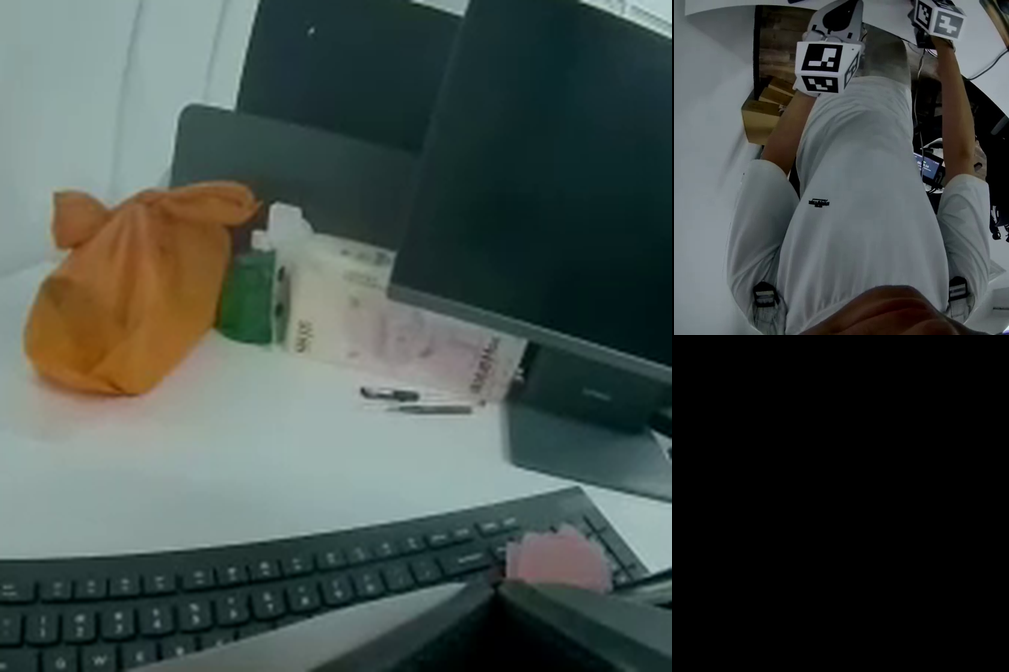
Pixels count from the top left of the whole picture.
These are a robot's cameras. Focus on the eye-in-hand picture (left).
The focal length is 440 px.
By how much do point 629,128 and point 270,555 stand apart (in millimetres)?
435

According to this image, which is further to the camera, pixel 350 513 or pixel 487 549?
pixel 350 513

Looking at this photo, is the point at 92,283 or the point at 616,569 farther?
the point at 92,283

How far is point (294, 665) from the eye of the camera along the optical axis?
2.63 inches

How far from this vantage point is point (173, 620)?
0.209 meters

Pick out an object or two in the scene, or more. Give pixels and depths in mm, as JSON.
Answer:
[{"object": "keyboard", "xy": [259, 588], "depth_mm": 231}, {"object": "large monitor", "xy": [661, 225], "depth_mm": 335}, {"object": "pink cloth", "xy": [566, 560], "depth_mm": 227}]

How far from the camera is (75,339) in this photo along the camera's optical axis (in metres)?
0.383

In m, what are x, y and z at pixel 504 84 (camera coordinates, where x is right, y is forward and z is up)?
(0.134, 0.348, 0.225)

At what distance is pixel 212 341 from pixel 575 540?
446 mm

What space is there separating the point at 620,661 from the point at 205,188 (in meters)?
0.487

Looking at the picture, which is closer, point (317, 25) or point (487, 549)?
point (487, 549)

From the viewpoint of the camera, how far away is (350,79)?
1.991 feet

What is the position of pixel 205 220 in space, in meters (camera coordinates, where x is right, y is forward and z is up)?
(-0.136, 0.477, 0.118)

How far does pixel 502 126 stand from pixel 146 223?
0.337 m

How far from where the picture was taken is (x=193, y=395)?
0.444 meters

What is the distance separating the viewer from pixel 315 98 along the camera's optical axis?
628mm

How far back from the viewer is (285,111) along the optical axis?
643 mm

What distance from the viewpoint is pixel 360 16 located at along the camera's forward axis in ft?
1.878
